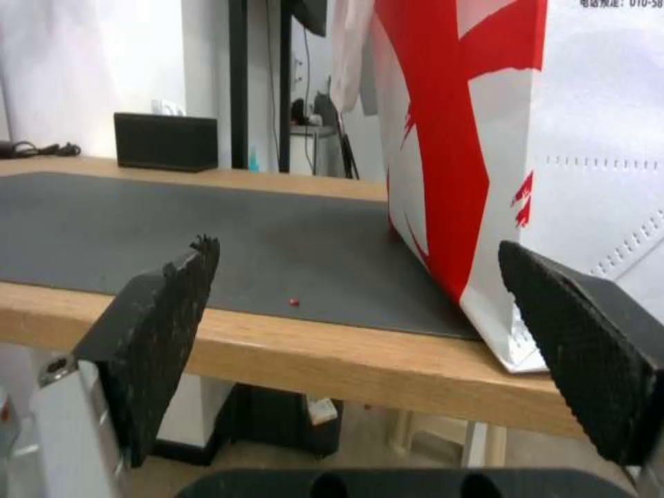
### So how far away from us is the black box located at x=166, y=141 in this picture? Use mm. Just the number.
793

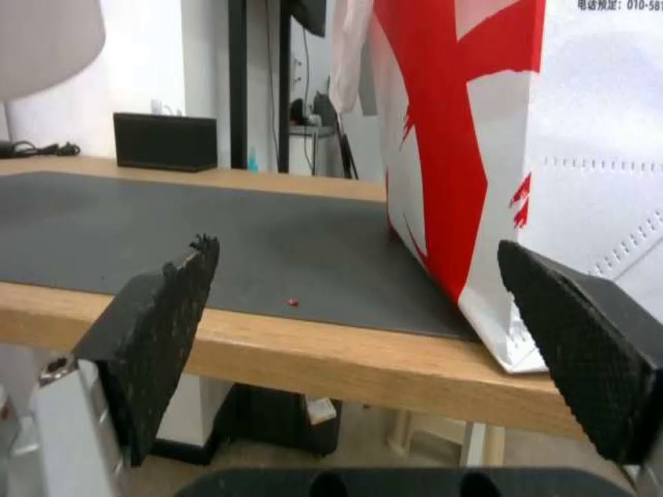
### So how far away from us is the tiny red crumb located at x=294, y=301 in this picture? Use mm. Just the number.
290

